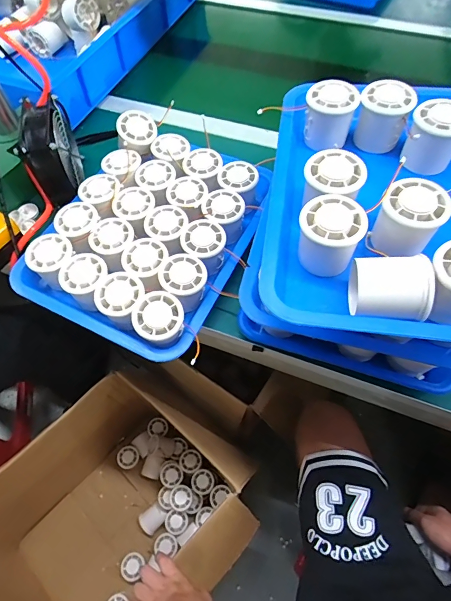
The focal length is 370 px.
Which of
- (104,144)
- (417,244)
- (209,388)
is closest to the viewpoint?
(417,244)

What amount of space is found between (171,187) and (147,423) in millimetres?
728

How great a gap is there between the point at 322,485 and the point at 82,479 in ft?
2.405

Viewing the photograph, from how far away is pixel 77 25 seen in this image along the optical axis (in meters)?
0.700

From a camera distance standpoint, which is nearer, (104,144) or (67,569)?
(104,144)

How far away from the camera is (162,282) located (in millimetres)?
434

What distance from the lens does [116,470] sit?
1.051 m

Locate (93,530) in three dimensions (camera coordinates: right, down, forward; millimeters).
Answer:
(-343, 596, 959)

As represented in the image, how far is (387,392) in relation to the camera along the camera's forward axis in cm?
43.3

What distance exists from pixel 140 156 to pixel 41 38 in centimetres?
44.9

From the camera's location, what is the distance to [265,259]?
34.3cm

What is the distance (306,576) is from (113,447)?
0.668 metres

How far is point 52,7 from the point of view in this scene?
0.733 metres

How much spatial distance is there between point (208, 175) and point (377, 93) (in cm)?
22.8

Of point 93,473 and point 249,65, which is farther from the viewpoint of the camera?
point 93,473

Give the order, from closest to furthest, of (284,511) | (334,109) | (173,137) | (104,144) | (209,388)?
(334,109) < (173,137) < (104,144) < (209,388) < (284,511)

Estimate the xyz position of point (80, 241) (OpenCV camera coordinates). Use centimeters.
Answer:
(-18.6, -7.6, 47.3)

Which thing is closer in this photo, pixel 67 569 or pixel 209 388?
pixel 209 388

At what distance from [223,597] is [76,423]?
1.843ft

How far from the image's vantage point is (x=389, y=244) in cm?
36.3

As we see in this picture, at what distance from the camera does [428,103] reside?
391 millimetres

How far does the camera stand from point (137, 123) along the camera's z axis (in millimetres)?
539

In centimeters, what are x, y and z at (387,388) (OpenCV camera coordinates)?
(18.6, 10.1, 42.5)
